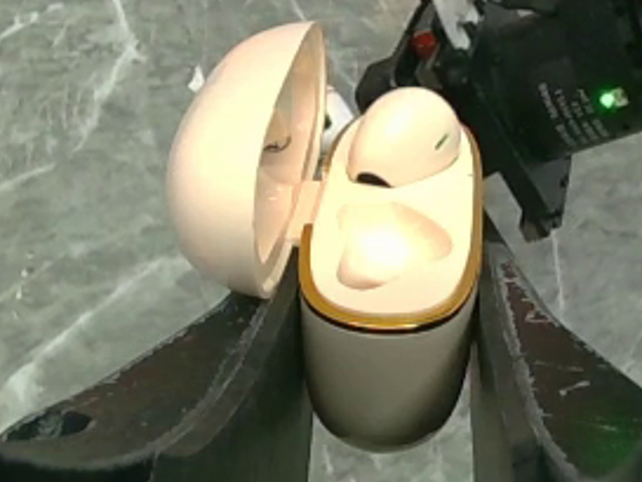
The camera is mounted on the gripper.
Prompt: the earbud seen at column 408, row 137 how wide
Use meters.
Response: About 0.015 m across.

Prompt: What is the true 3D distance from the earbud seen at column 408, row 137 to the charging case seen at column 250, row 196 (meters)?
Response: About 0.031 m apart.

